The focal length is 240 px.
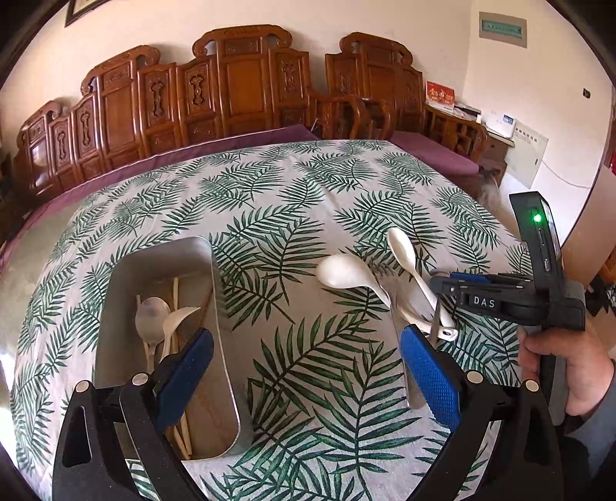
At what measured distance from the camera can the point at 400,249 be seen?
0.938ft

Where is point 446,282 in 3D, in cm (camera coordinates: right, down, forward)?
(14.8, 2.2, 22.1)

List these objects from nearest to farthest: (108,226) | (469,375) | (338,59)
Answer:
(469,375)
(108,226)
(338,59)

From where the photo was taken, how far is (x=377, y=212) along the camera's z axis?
36.3 cm

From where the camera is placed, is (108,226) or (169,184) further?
(169,184)

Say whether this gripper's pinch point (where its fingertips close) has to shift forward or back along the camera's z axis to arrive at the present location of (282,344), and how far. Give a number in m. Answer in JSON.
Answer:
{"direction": "forward", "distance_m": 0.077}

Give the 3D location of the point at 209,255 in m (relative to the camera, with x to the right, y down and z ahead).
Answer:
(-0.104, -0.007, 0.236)

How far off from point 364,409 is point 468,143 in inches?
56.30

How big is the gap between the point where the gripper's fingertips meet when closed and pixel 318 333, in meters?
0.093

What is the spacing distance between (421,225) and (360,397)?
282 mm

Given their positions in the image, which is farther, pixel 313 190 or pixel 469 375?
pixel 313 190

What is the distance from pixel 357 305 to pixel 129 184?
611 millimetres

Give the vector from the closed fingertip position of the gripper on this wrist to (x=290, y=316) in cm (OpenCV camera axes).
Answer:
(-1.7, 1.9, 9.8)

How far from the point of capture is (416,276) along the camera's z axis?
0.263m

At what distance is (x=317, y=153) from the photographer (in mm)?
544

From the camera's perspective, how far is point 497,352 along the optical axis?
0.623 feet

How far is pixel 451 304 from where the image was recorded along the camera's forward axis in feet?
0.788

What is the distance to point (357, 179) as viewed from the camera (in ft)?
1.466

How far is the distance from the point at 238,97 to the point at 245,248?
42.52 inches

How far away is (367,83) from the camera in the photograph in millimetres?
1065

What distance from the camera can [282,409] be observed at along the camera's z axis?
165 millimetres

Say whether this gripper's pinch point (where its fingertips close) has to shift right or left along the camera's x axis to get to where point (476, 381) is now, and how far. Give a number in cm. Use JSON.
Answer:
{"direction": "right", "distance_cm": 6.1}

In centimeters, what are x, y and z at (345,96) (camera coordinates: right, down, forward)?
(13.6, -59.9, 70.1)

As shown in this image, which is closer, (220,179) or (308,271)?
(308,271)

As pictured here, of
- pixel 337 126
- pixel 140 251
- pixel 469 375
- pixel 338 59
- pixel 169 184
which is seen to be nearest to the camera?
pixel 469 375

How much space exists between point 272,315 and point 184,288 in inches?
4.28

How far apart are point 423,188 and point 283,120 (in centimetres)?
94.9
